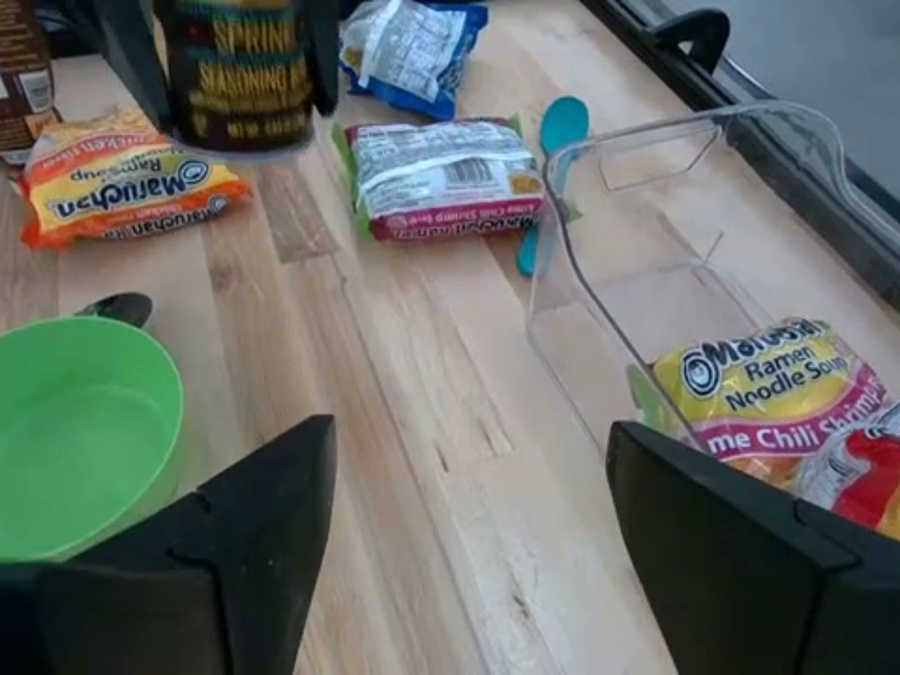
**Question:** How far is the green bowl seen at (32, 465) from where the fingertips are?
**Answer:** The gap is 27.7 centimeters.

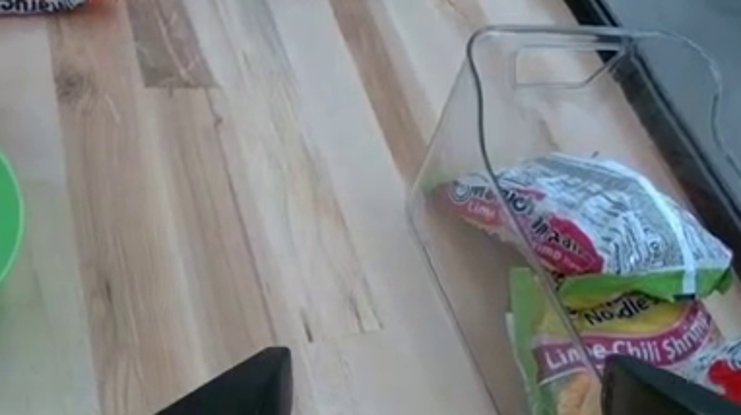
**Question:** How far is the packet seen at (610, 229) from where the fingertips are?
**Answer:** The gap is 20.6 centimeters.

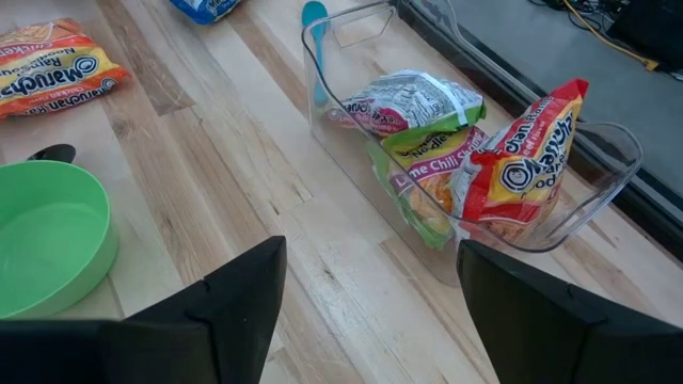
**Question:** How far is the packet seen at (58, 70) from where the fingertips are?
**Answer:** The gap is 38.9 centimeters.

